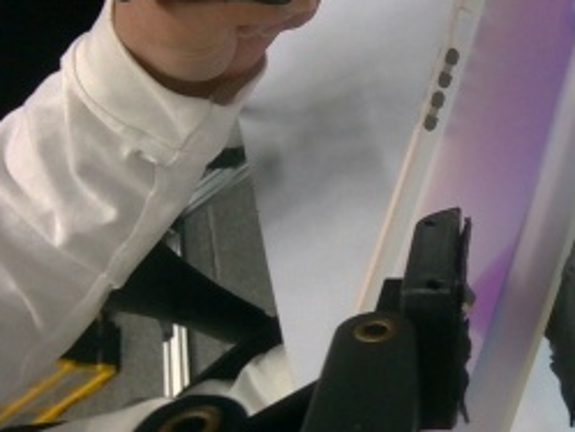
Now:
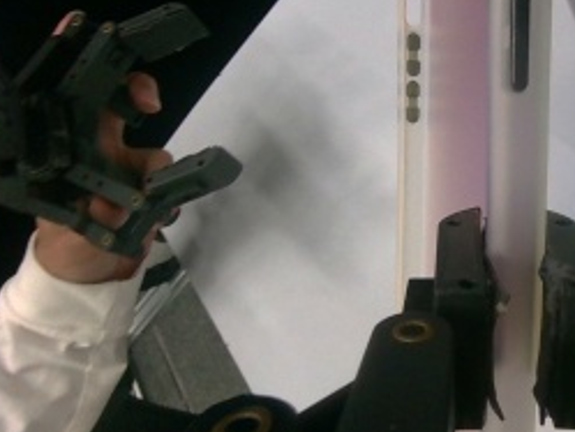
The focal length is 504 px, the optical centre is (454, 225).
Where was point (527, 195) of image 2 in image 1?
moved
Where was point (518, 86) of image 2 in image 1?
moved
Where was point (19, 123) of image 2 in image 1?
out of view
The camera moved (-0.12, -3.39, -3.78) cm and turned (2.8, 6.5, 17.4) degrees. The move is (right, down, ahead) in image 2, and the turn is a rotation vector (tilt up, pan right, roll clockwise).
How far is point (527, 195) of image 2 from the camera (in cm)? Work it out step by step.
Same point in image 1: it moved, so can't triangulate
Depth by eye ≈ 8.5 cm
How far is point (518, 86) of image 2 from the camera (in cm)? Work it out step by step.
Same point in image 1: it moved, so can't triangulate
Depth by eye ≈ 8.1 cm
